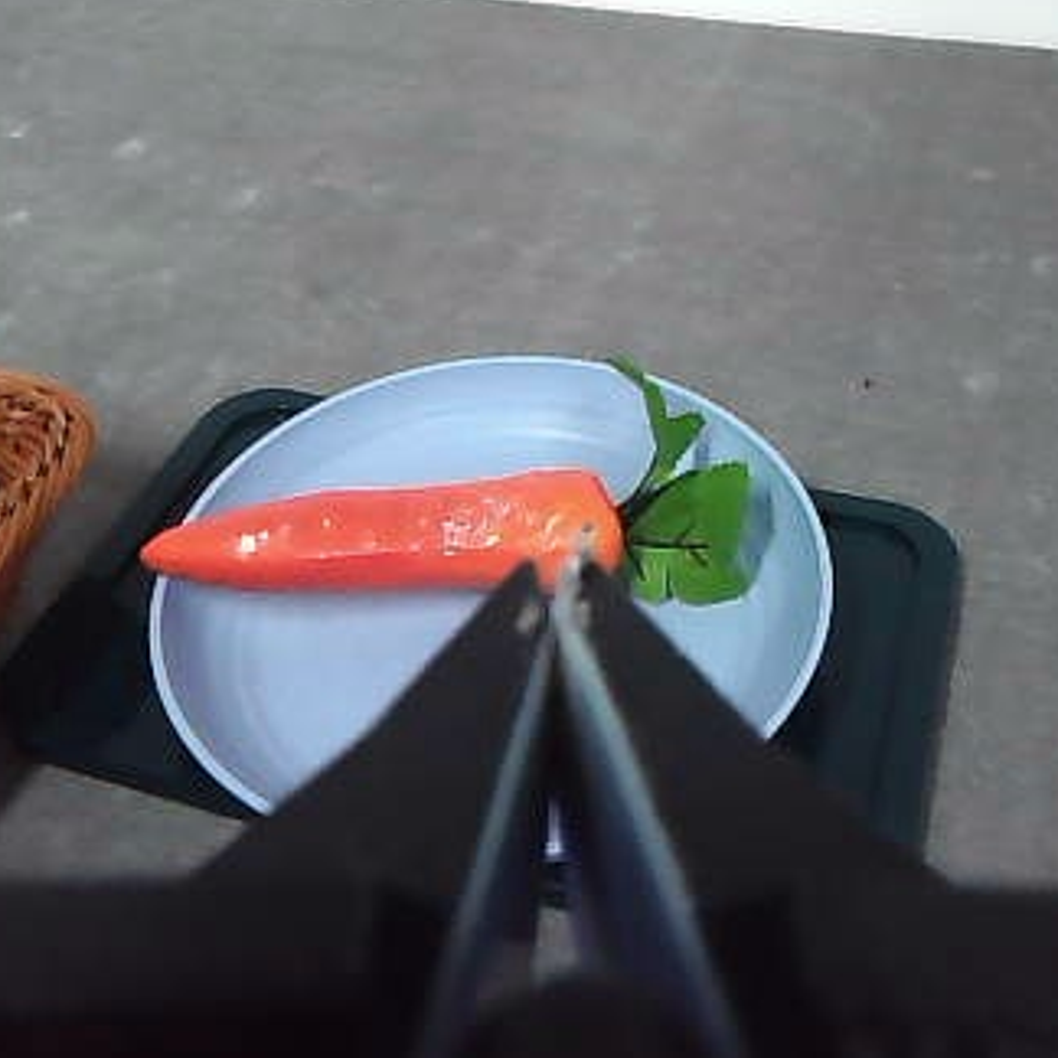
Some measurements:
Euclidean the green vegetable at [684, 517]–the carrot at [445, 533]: 7.4 centimeters
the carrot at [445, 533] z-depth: 43.0 centimeters
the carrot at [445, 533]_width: 2.8 centimeters
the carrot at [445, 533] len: 13.7 centimeters
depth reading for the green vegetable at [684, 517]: 45.0 centimeters
